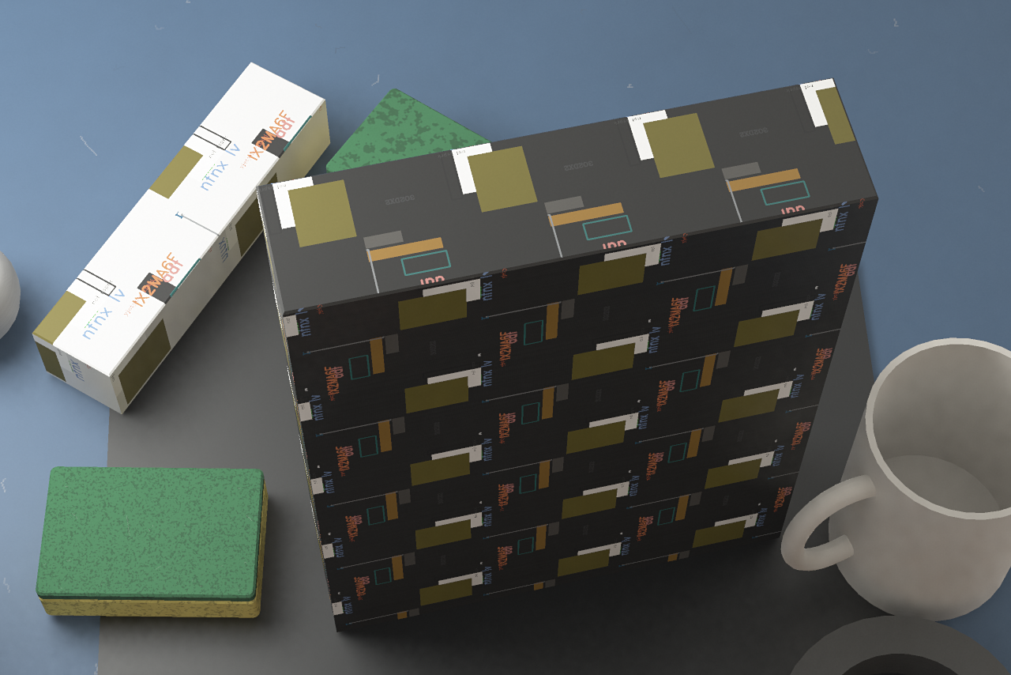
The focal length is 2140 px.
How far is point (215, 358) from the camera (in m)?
1.03
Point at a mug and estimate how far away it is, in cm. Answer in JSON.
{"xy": [943, 461], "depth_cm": 100.1}
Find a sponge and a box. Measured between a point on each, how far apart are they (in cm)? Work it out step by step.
Sponge: at (153, 542), depth ≈ 95.5 cm
Box: at (565, 345), depth ≈ 77.4 cm
Difference in the image plane ≈ 19.9 cm
Depth difference = 95.5 - 77.4 = 18.1 cm
Distance = √(difference in the image plane² + depth difference²) = √(19.9² + 18.1²) = 26.9 cm
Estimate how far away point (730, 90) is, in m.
1.11
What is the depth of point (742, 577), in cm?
97.7
